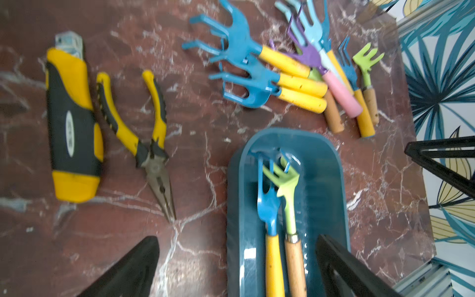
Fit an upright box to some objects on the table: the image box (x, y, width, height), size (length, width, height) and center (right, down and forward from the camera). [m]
yellow black utility knife: [46, 31, 57, 171]; [0.157, 0.036, 0.022]; [-0.155, -0.033, 0.159] m
yellow black pliers: [97, 70, 79, 152]; [0.157, 0.058, 0.017]; [-0.101, 0.000, 0.184] m

